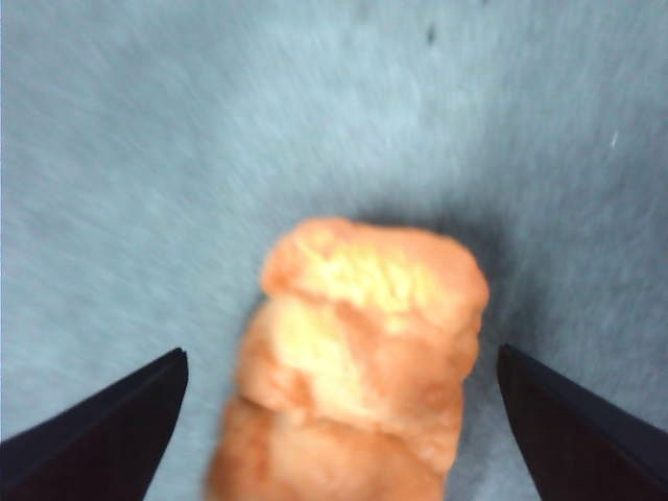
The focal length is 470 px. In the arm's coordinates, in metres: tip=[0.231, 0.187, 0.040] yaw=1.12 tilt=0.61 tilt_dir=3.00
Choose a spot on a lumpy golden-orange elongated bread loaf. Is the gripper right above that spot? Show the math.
Lumpy golden-orange elongated bread loaf: at (360, 365)
Spot straight below the gripper: (346, 362)
Offset right in the image ≈ 0.007 m
Offset up in the image ≈ 0.000 m
Image right, in the arm's axes = (cos(yaw), sin(yaw)) = (cos(1.12), sin(1.12)) = (0.436, 0.900)
Image up, in the arm's axes = (-sin(yaw), cos(yaw)) = (-0.900, 0.436)
Move = offset right · image right + offset up · image up = 0.007 · (0.436, 0.900) + 0.000 · (-0.900, 0.436) = (0.003, 0.006) m
Goal = tip + move = (0.231, 0.187) + (0.003, 0.006) = (0.234, 0.193) m
Distance to move = √(0.003² + 0.006²) = 0.007 m
Lined up (within 0.02 m)? 0.007 < 0.02, so yes
